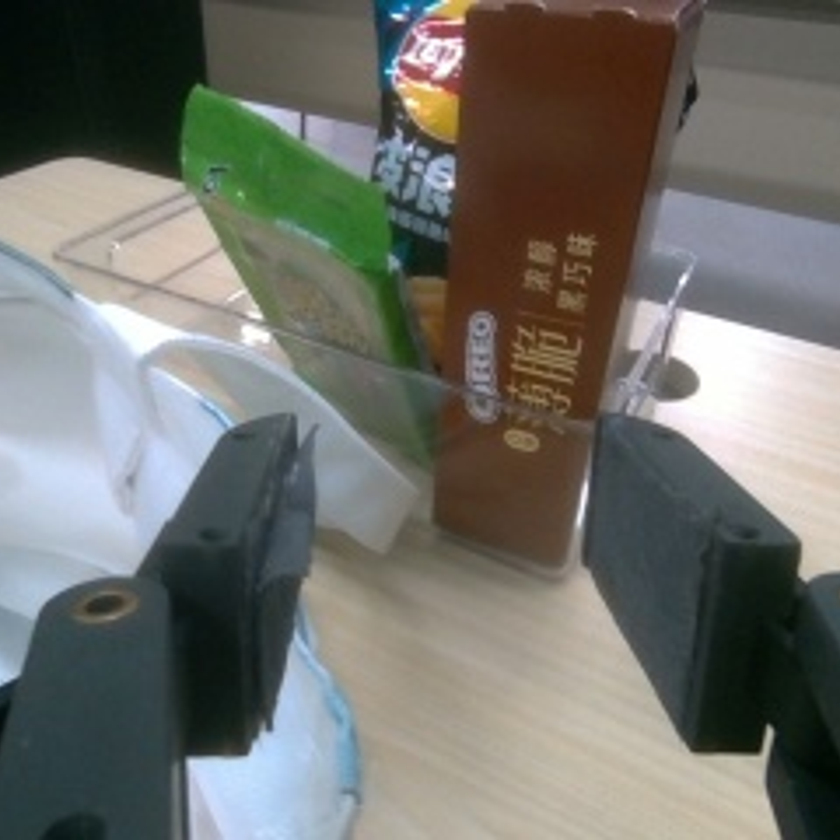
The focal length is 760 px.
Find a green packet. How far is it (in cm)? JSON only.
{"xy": [299, 215], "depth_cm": 24.9}
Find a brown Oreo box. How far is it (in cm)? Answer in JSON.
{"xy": [575, 61], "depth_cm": 18.7}
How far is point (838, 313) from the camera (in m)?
1.73
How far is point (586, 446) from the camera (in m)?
0.25
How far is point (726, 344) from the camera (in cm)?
43.2
